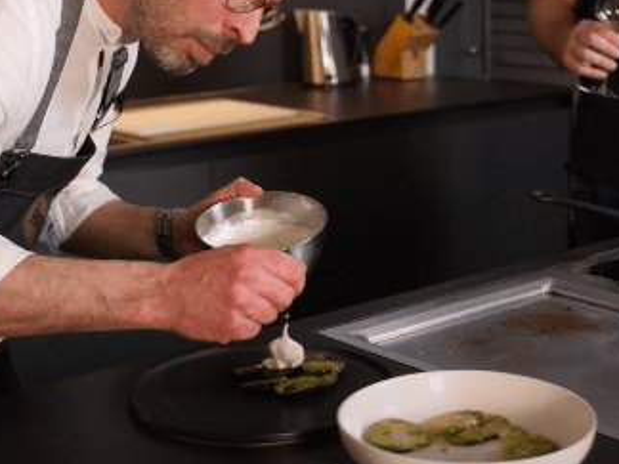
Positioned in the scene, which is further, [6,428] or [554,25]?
[554,25]

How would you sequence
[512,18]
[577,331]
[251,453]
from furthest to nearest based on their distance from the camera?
[512,18], [577,331], [251,453]

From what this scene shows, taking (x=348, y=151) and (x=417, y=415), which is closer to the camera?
(x=417, y=415)

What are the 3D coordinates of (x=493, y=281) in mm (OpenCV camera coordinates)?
(262, 70, 1712)

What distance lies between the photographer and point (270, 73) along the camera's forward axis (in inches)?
163

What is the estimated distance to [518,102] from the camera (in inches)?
152

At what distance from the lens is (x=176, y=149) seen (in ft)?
10.1

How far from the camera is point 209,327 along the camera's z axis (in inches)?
49.0

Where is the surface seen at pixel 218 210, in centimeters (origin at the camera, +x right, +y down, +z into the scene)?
(-12, -3, 157)

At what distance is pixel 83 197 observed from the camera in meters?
1.88

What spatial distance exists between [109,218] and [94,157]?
116mm

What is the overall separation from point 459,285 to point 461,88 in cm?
240

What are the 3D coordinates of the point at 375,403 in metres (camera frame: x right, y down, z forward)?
(0.07, 0.17, 1.20)

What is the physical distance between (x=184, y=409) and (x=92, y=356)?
181 cm

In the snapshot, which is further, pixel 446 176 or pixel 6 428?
pixel 446 176

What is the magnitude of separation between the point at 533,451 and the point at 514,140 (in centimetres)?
284

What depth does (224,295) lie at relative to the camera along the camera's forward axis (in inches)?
48.3

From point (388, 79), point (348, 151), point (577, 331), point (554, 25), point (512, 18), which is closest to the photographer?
point (577, 331)

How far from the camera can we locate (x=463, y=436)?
46.2 inches

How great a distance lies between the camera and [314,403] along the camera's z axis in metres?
1.28

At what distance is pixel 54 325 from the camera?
1.28 metres

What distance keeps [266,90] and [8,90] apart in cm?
273

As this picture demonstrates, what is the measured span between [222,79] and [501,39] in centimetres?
175
